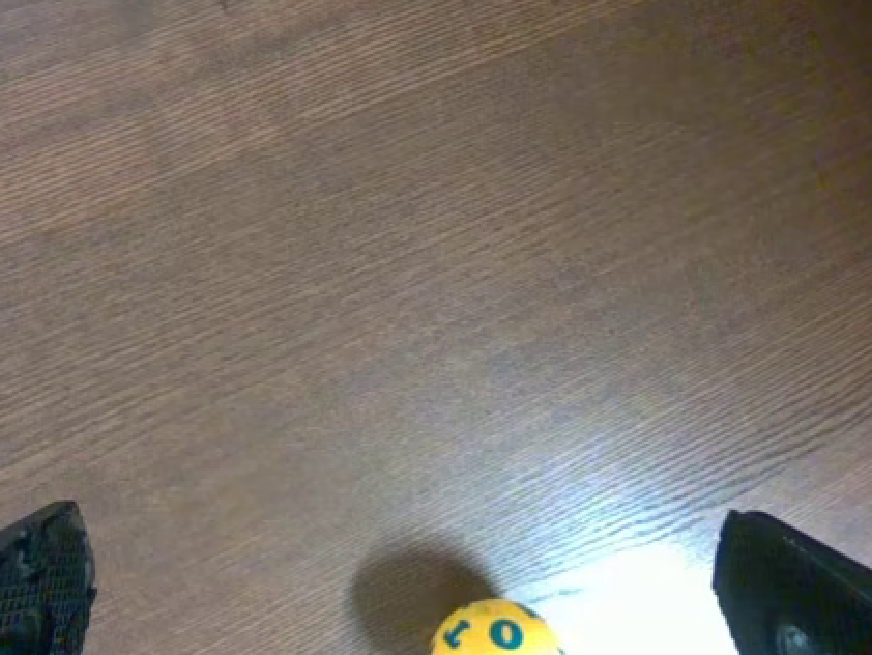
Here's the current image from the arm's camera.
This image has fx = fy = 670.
The yellow ball: how do the jaws need to move on all three axes to get there? I need it in meters. A rough figure will do. Positive means left and up and forward.
[-0.03, -0.18, +0.13]
